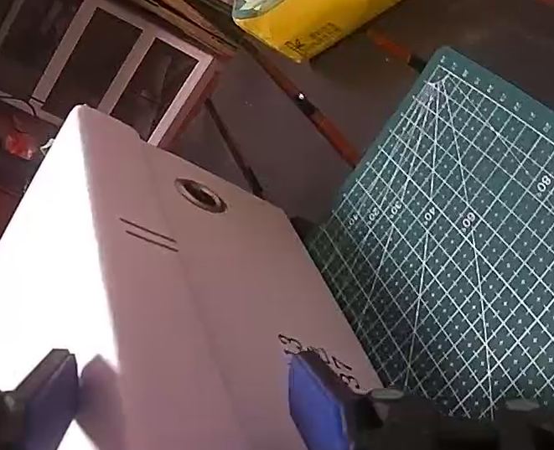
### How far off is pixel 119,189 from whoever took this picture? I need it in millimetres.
205 mm

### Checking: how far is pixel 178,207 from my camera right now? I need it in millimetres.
239 mm

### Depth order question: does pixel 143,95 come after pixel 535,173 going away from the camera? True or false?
True

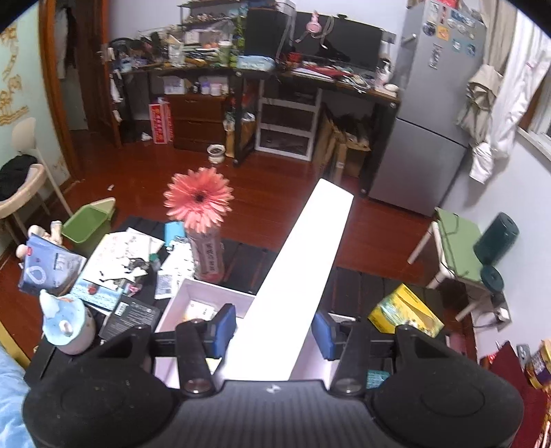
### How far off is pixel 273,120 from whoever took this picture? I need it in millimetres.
1772 mm

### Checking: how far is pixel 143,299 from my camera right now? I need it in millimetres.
482 mm

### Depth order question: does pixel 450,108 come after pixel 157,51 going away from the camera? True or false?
False

